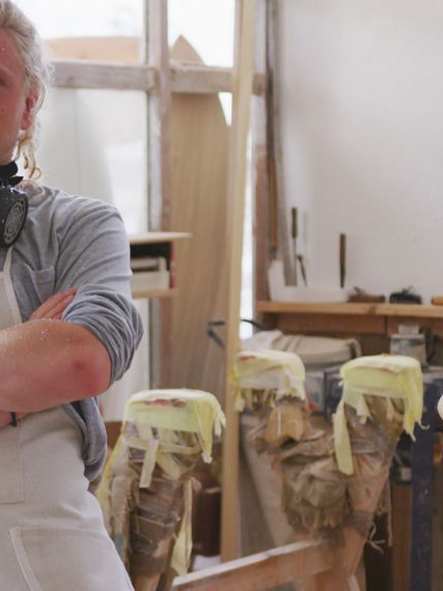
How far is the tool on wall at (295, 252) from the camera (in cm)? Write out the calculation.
Endpoints: (293, 206), (301, 284)
Actual size ≈ 40.3 cm
Apparent size = √((301 − 293)² + (284 − 206)²) = 78 px
Focal length ≈ 1050 px
Depth = focal length × actual size / apparent size = 1050 × 40.3 / 78 = 542.5 cm
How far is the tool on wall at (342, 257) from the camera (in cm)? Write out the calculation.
Endpoints: (342, 232), (342, 288)
Actual size ≈ 27.6 cm
Apparent size = 288 − 232 = 56 px
Depth = focal length × actual size / apparent size = 1050 × 27.6 / 56 = 517.5 cm
